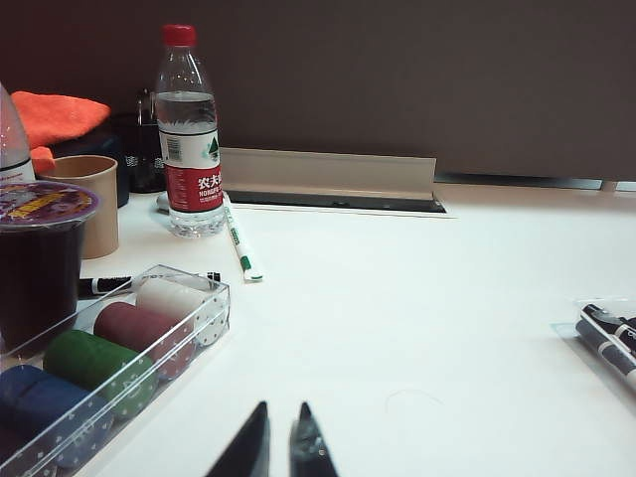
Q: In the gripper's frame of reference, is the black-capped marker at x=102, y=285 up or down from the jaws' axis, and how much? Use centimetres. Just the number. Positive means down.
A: 15.7
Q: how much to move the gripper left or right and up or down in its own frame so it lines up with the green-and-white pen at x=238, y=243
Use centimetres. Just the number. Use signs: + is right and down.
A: (-9.6, 17.5)
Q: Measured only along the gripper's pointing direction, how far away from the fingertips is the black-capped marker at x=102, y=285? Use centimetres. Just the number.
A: 27.4
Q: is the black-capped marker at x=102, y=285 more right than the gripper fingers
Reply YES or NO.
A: NO
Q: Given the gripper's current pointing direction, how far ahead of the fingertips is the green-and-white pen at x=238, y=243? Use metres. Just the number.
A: 0.384
